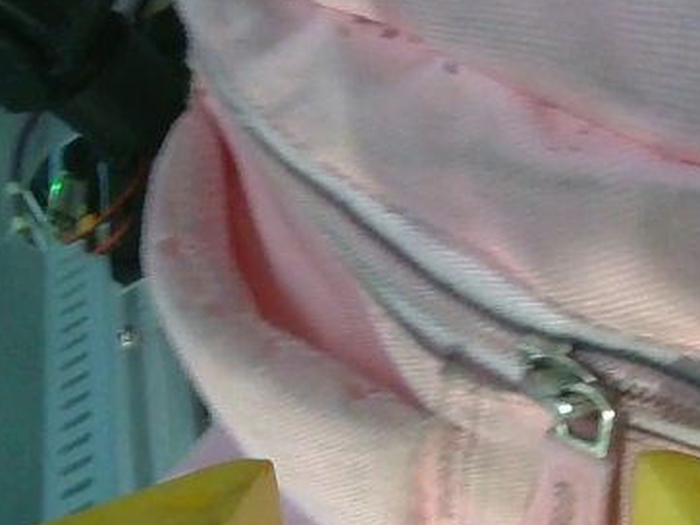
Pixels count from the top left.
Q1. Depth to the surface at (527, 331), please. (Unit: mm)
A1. Estimated at 107 mm.

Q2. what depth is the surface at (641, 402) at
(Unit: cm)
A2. I'd estimate 9.8 cm.

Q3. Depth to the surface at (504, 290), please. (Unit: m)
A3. Estimated at 0.106 m.

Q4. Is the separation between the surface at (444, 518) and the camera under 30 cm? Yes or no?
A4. Yes

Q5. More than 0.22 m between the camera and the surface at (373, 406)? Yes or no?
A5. No

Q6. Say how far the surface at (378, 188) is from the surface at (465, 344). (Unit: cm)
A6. Best guess: 2.8 cm.

